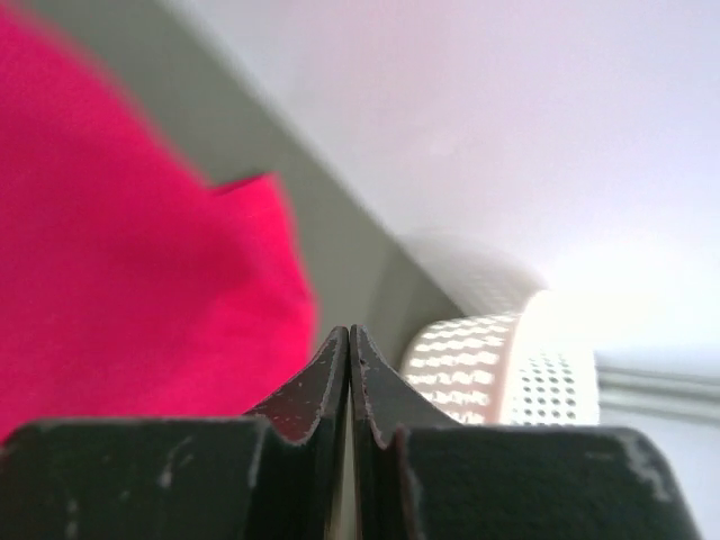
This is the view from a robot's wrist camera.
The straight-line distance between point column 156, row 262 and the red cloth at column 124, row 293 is 1.7 cm.
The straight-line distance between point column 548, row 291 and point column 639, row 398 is 18.0 cm.
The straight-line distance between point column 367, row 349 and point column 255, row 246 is 10.6 cm.
